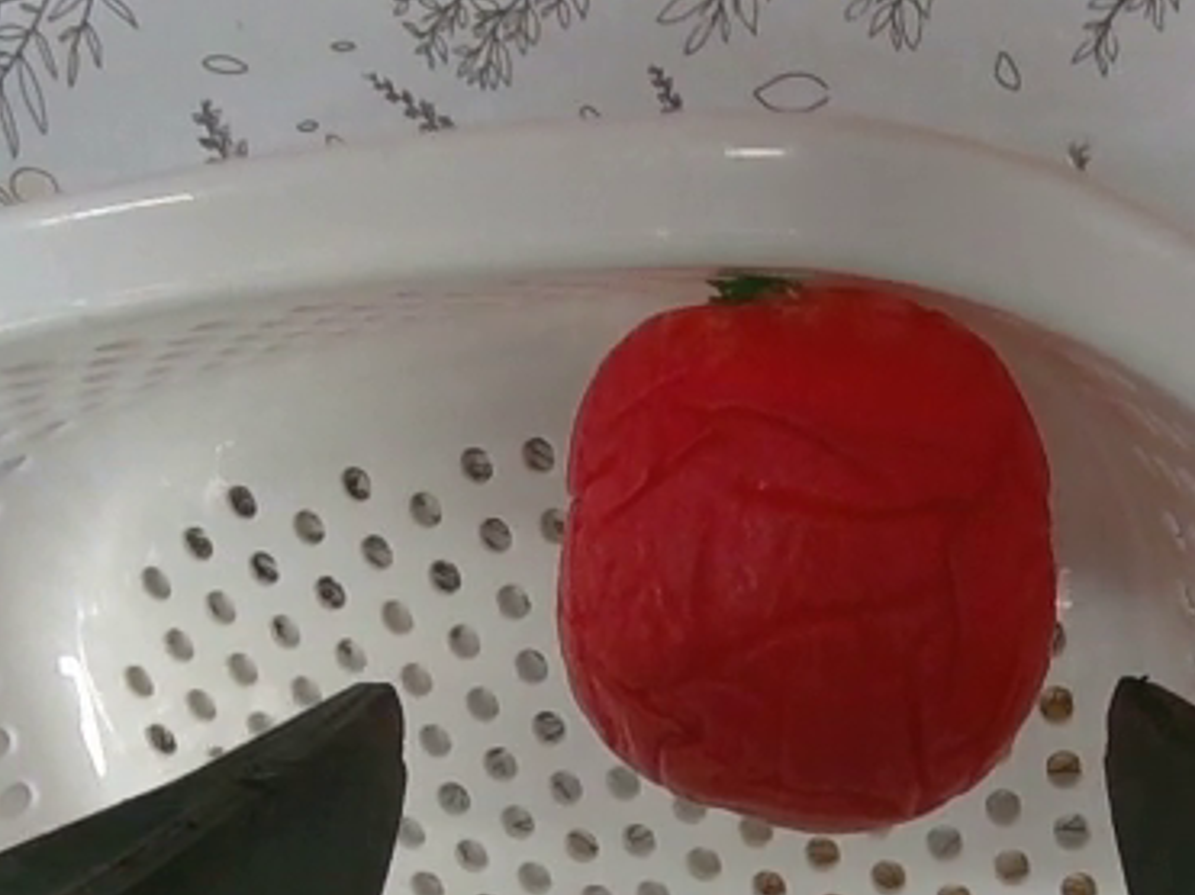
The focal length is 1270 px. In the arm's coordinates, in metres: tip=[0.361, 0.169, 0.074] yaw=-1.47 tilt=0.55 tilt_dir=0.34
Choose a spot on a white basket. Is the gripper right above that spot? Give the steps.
White basket: pixel (124, 474)
Going straight down, the gripper lands at: (752, 714)
Error right in the picture ≈ -0.115 m
Error up in the picture ≈ 0.011 m
Picture right, in the arm's axes = (cos(yaw), sin(yaw)) = (cos(-1.47), sin(-1.47)) = (0.101, -0.995)
Picture up, in the arm's axes = (-sin(yaw), cos(yaw)) = (0.995, 0.101)
Move = error right · picture right + error up · picture up = -0.115 · (0.101, -0.995) + 0.011 · (0.995, 0.101) = (-0.001, 0.116) m
Target = tip + move = (0.361, 0.169) + (-0.001, 0.116) = (0.360, 0.285) m
Length of the move = √((-0.001)² + 0.116²) = 0.116 m
Lined up (within 0.02 m)? 0.116 ≥ 0.02, so no
